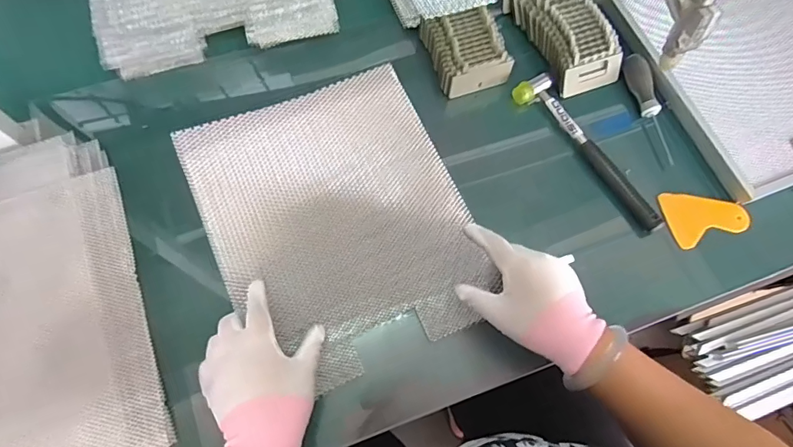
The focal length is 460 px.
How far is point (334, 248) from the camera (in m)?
0.50
